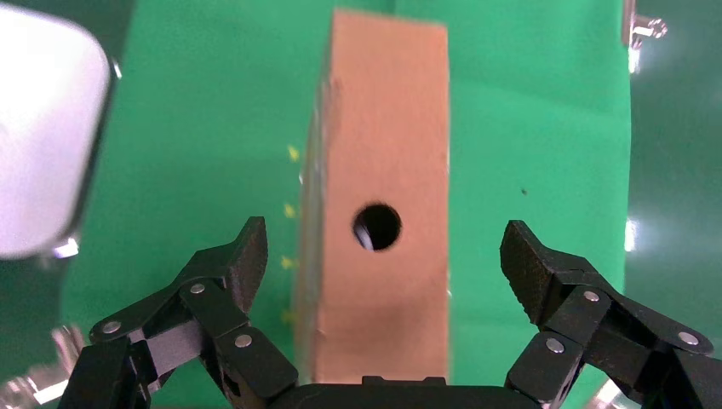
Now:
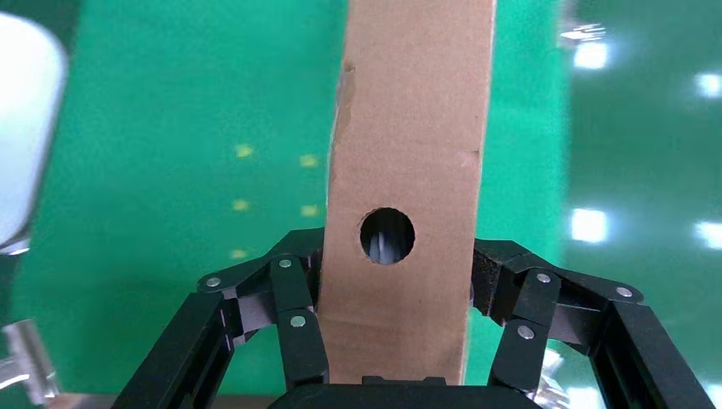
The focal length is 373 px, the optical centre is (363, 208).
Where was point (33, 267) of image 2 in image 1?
[83, 272]
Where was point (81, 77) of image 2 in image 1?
[129, 77]
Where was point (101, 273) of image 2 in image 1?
[146, 277]
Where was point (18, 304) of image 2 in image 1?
[65, 307]
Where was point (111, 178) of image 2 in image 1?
[157, 180]
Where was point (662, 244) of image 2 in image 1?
out of view
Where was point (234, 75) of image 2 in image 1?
[281, 74]
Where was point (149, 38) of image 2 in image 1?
[197, 37]
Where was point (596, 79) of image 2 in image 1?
[662, 77]
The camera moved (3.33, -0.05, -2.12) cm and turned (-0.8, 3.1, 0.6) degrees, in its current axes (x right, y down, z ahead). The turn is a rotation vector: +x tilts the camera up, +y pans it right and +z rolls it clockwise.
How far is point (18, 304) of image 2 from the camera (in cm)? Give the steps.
Match in image 1: (65, 307)
Lens distortion: small
With the camera's turn undone = (65, 307) rotated by (0.8, -3.1, -0.6) degrees = (33, 309)
Parallax in x = 33 - 18 = 15 px
Pixels from centre = 33 - 363 = -330 px
Depth = (focal length · move right - pixels from centre · move ahead) / parallax = (373 · 3.33 - (-330) · (-2.12)) / 15 = (1242.09 - 699.6) / 15 = 542.49 / 15 = 36.2 cm
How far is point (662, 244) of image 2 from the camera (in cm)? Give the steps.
Match in image 1: out of view, so can't triangulate
Depth by eye ≈ 51.2 cm
